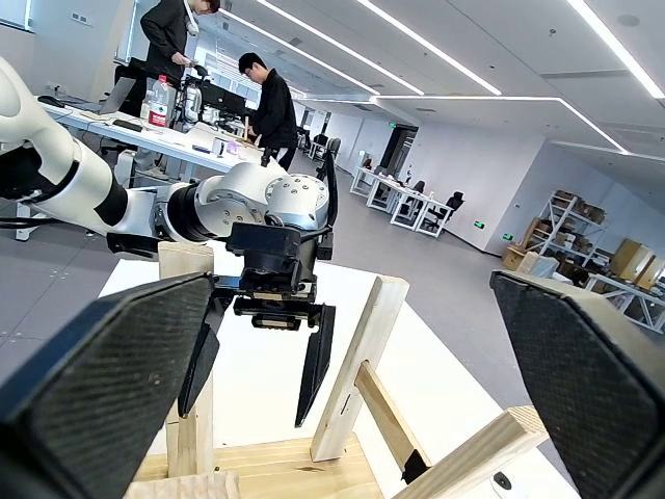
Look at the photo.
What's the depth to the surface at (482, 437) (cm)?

around 22.1 centimetres

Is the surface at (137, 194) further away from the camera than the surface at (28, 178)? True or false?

true

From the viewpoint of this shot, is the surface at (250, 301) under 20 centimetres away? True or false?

false

